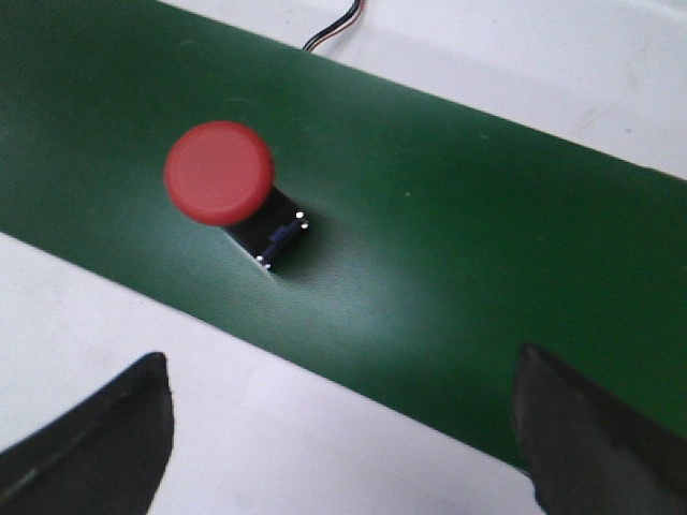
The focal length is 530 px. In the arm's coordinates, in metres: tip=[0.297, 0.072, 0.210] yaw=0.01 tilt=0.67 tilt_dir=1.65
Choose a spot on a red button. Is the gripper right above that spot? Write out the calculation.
Red button: pixel (218, 166)
Where the gripper would land: (367, 400)
Error right in the picture ≈ -0.043 m
Error up in the picture ≈ 0.070 m
Picture right, in the arm's axes = (cos(yaw), sin(yaw)) = (cos(0.01), sin(0.01)) = (1.000, 0.010)
Picture up, in the arm's axes = (-sin(yaw), cos(yaw)) = (-0.010, 1.000)
Move = error right * picture right + error up * picture up = -0.043 * (1.000, 0.010) + 0.070 * (-0.010, 1.000) = (-0.044, 0.070) m
Target = tip + move = (0.297, 0.072) + (-0.044, 0.070) = (0.253, 0.142) m
Distance to move = sqrt((-0.044)^2 + 0.070^2) = 0.083 m
Lined up (within 0.02 m)? 0.083 >= 0.02, so no
